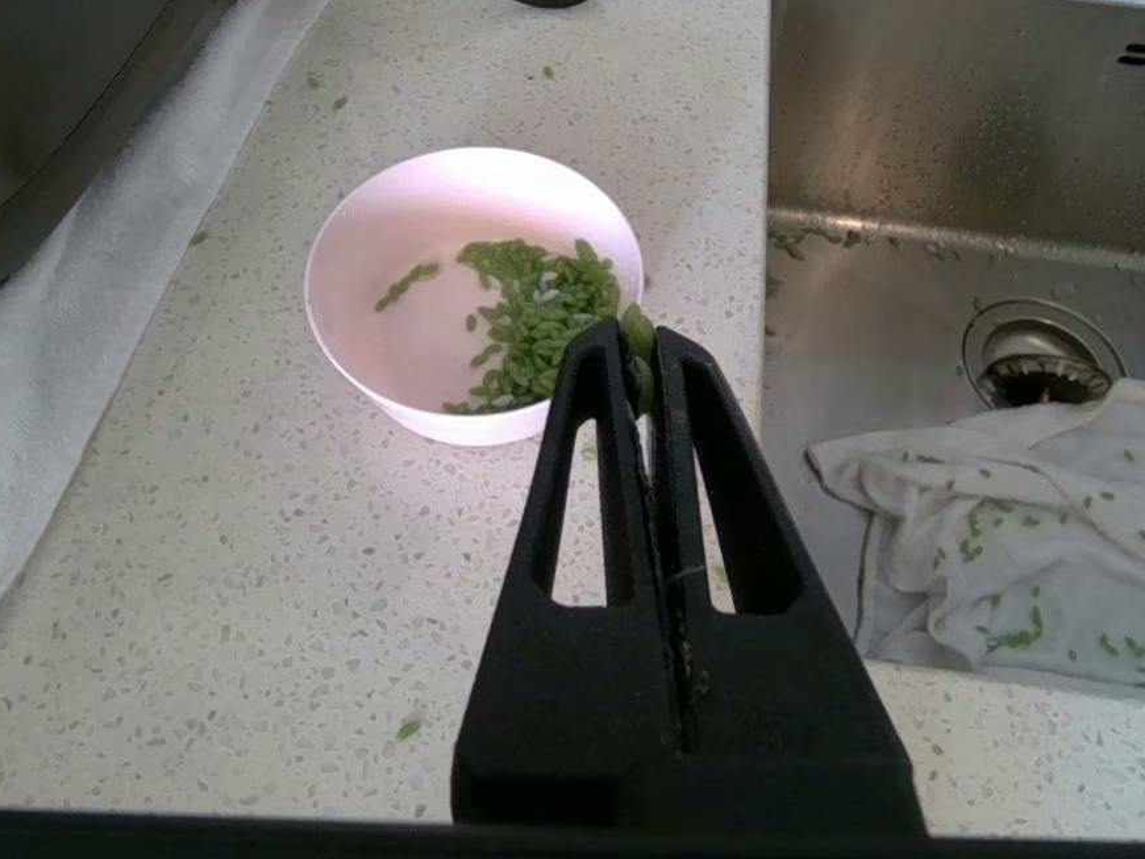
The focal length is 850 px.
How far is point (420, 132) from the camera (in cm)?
39.2
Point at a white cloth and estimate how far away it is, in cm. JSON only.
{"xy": [1131, 546], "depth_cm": 47.5}
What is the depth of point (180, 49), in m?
0.35
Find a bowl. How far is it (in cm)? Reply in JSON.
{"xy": [477, 194], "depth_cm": 33.3}
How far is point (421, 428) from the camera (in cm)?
27.8
